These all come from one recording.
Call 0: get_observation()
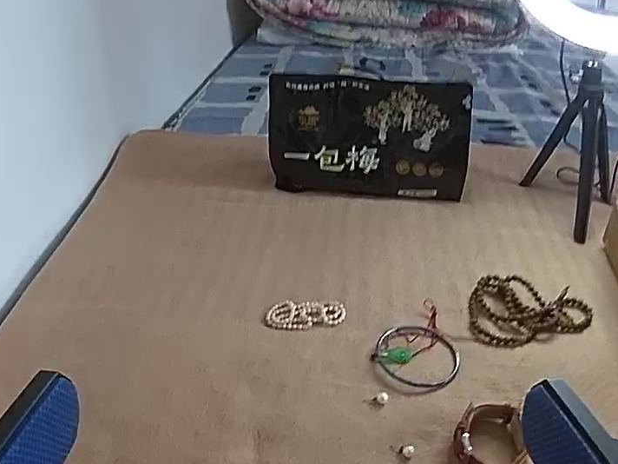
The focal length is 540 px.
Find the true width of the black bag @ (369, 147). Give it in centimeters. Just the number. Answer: 13.9
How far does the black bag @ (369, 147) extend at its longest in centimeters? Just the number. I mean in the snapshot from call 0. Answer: 24.0
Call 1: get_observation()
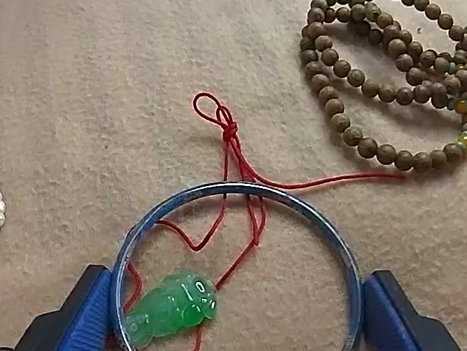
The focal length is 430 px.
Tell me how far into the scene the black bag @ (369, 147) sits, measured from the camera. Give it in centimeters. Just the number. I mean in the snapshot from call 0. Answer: 62.0
